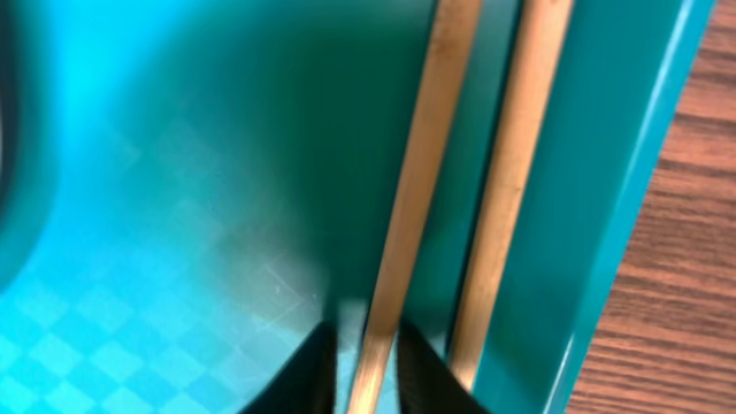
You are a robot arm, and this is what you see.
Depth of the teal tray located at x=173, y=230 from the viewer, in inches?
roughly 3.6in
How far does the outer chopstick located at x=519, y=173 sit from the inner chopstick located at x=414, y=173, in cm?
roughly 2.1cm
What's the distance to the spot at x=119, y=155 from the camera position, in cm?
roughly 8.5cm
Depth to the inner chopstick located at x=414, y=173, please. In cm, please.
roughly 7.6cm
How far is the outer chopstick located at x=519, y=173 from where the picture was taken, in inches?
roughly 2.9in
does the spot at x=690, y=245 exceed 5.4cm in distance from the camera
yes
